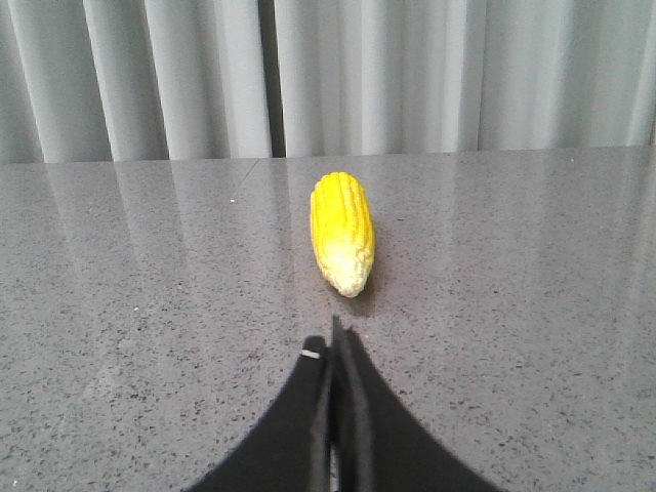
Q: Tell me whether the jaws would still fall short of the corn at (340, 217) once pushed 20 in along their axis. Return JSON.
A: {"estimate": false}
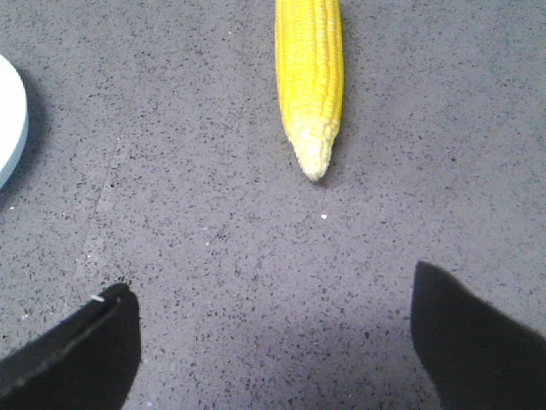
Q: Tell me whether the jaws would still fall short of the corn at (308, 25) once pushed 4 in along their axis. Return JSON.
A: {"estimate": true}
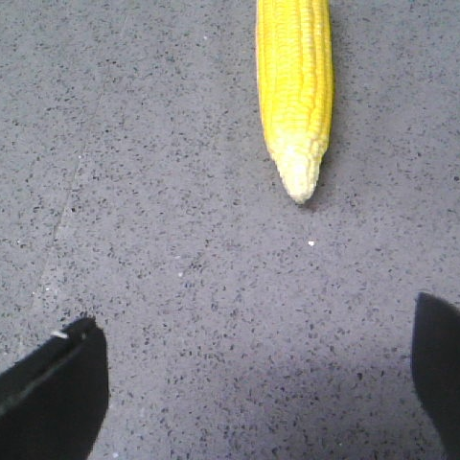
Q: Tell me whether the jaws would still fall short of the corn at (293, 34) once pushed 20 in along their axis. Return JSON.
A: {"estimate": false}
